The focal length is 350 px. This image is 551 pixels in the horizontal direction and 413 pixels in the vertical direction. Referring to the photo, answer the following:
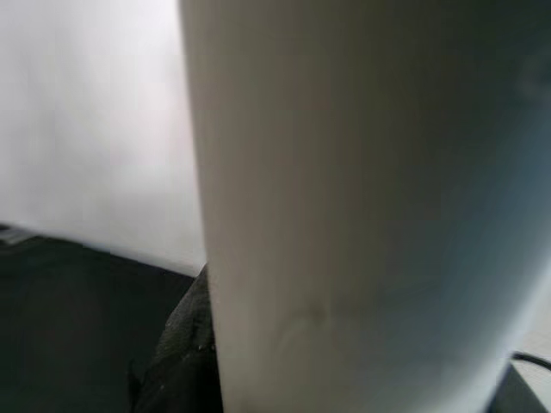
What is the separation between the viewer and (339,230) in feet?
0.18

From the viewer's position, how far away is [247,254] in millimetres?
66

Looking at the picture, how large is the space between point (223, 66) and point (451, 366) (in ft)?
0.23

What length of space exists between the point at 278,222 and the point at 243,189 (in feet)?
0.03

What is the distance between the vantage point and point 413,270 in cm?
5.6

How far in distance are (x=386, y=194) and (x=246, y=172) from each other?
0.084ft

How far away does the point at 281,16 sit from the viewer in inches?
2.22

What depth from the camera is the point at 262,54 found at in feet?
0.28

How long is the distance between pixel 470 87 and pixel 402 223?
0.86 inches

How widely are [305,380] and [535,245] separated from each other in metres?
0.06

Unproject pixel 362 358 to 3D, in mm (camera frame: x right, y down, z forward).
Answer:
(15, 26, 60)

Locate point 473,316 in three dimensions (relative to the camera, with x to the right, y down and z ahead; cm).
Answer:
(3.4, 1.9, 6.0)

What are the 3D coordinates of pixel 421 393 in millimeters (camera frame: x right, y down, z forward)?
(26, 33, 62)

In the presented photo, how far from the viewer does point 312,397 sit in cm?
6.4

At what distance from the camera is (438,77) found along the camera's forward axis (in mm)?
50

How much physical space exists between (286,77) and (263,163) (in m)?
0.01

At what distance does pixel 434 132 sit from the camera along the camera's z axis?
0.05 metres

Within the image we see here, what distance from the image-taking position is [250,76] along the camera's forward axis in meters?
0.06
